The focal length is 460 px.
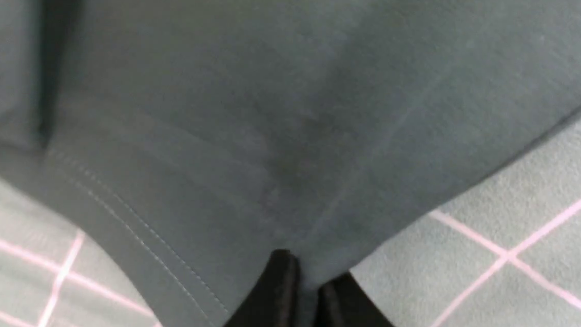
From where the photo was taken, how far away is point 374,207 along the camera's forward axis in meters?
0.122

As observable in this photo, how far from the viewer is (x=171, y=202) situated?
0.137m

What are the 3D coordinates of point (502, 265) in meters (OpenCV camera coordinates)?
(0.064, 0.031, 0.141)

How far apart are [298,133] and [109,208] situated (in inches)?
2.55

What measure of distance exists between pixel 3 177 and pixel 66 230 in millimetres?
25

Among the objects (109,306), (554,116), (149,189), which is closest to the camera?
(554,116)

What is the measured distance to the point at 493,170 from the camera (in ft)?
0.373

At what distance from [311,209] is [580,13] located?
3.03 inches

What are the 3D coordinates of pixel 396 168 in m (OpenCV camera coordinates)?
(0.027, 0.001, 0.117)

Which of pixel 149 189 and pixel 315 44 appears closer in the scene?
pixel 315 44

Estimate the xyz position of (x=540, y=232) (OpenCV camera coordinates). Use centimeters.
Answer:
(7.2, 2.0, 13.3)

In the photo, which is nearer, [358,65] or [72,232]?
[358,65]

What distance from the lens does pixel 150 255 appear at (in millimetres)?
147

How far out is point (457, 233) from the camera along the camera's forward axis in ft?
0.447

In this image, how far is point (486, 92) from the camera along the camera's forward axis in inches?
4.21

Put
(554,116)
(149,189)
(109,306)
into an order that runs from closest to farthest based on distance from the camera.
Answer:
(554,116), (149,189), (109,306)

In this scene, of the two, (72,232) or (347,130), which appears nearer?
(347,130)

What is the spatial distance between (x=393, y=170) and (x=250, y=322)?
0.056 metres

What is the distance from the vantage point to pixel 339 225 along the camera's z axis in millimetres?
125

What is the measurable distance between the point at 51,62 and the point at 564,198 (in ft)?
0.465

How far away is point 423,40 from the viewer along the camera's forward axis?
0.106 meters

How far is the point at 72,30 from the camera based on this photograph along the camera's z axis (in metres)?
0.118

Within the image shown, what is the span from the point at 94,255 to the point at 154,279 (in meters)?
0.023
